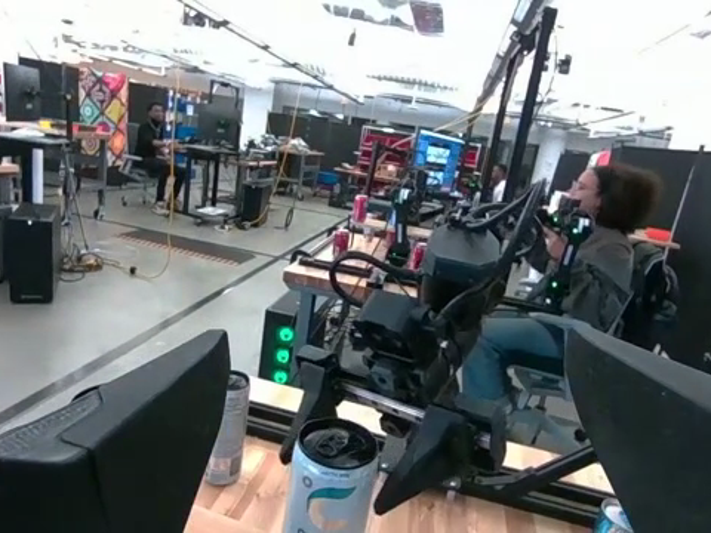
Depth of the spot at (653, 22) from the viewer? Measure in m. No need to be exact.
Answer: About 4.7 meters
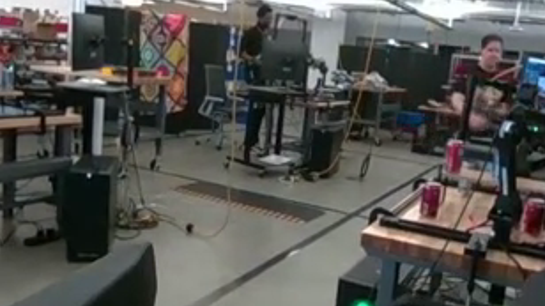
Depth of the spot at (46, 15) from the viewer? Measure in m. No need to be exact.
Answer: About 5.6 meters
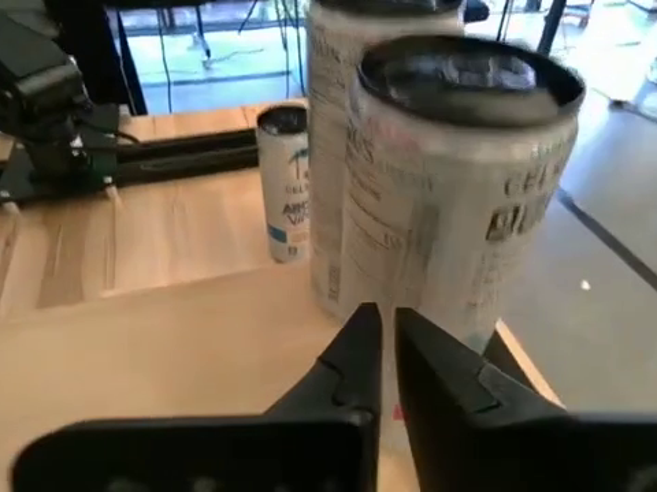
Depth of the spot at (638, 354) from the viewer? Measure in m. No need to be exact.
Answer: About 1.4 meters
